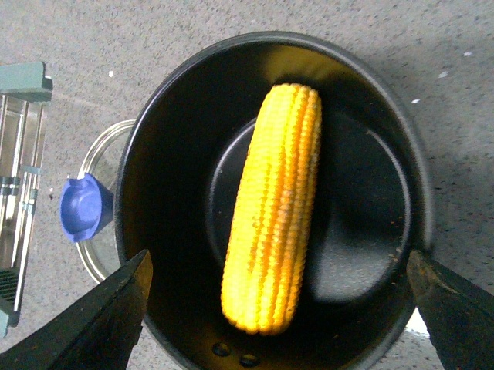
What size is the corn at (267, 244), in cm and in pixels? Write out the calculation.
True span ≈ 14.8 cm
Endpoints: (253, 333), (293, 84)
Span in the image = √((293 - 253)² + (333 - 84)²) = 252 px
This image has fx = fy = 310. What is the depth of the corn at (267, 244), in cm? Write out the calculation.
Distance from the camera = focal length × true span / span in the image = 310 × 14.8 / 252 = 18.2 cm
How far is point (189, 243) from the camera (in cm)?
23.2
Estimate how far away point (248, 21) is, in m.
0.248
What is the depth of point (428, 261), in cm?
9.2
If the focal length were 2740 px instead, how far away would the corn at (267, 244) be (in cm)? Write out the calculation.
Distance from the camera = focal length × true span / span in the image = 2740 × 14.8 / 252 = 160.9 cm
